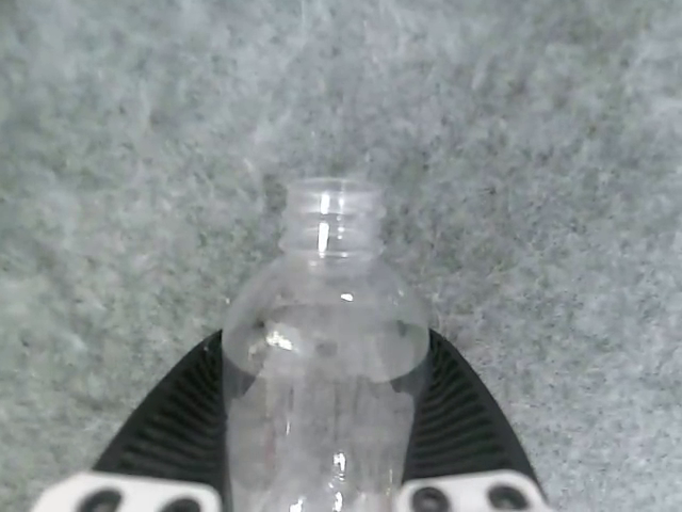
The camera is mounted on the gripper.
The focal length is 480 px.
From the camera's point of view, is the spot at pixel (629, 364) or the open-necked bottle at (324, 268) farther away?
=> the spot at pixel (629, 364)
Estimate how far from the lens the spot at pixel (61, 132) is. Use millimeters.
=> about 102 millimeters
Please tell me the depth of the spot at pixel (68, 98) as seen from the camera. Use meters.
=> about 0.100 meters
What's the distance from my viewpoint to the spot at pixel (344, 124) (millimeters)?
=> about 107 millimeters
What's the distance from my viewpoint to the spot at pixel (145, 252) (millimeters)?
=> about 111 millimeters
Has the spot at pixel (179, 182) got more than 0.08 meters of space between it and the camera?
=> yes
